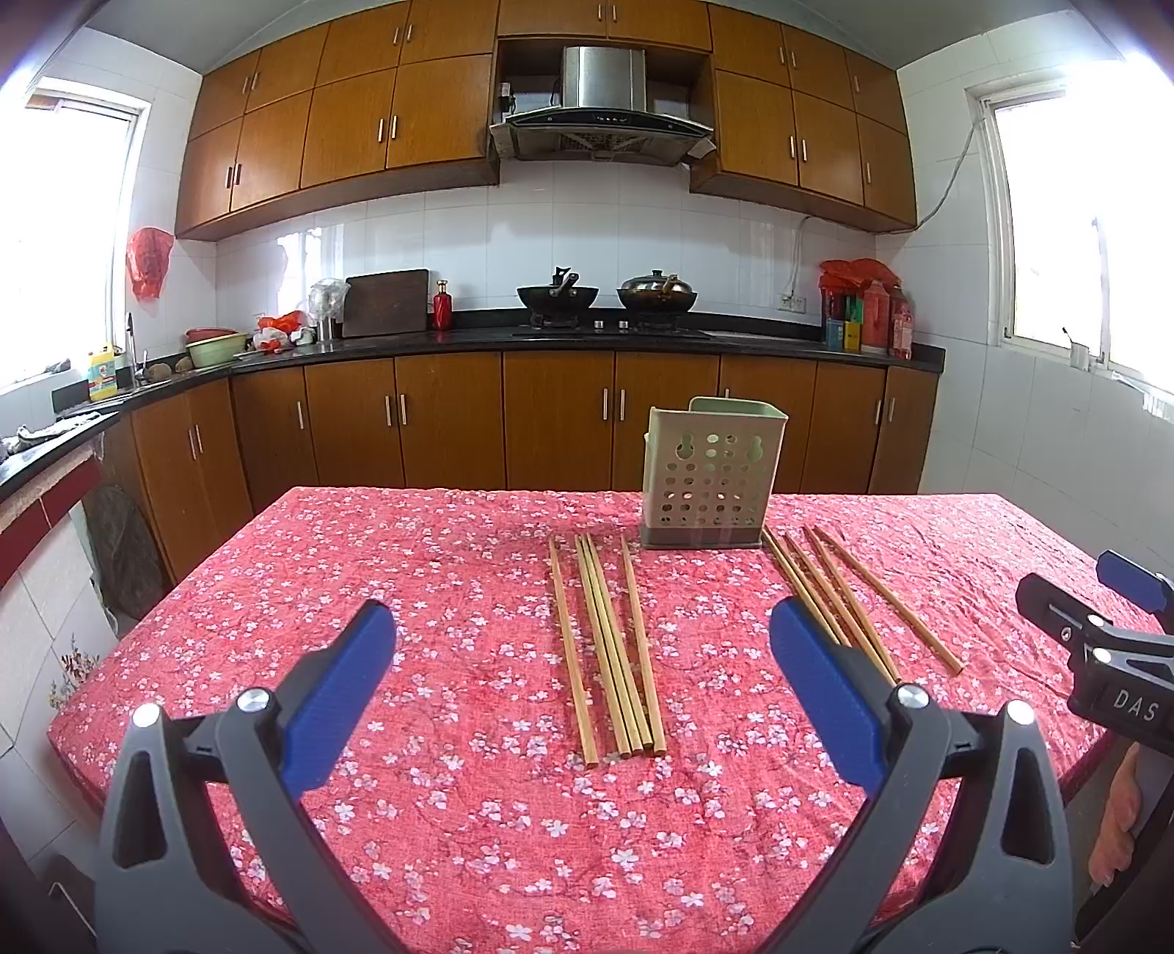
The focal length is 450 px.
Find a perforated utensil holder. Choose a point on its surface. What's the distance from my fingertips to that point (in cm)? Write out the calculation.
Where the fingertips would meet: pixel (584, 596), depth ≈ 13.1 cm
Perforated utensil holder: pixel (711, 459), depth ≈ 40.9 cm
Forward = object depth - fingertip depth = 40.9 - 13.1 = 27.8 cm
Right of the fingertips ≈ 11.7 cm
Down from the fingertips ≈ -5.3 cm
Total distance = √(forward² + right² + down²) = √(27.8² + 11.7² + (-5.3)²) = 30.6 cm
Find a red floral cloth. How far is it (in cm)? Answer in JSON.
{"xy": [467, 816], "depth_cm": 17.5}
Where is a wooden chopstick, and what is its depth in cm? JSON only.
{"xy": [560, 597], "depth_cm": 36.1}
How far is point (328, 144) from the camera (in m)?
1.228
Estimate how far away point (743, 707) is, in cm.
25.0
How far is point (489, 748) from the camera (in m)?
0.219
